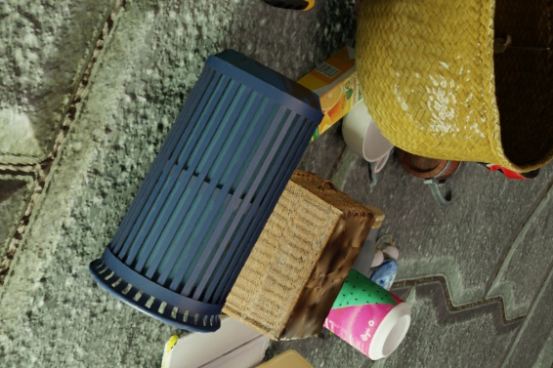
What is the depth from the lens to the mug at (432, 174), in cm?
137.3
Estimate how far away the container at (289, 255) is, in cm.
110.5
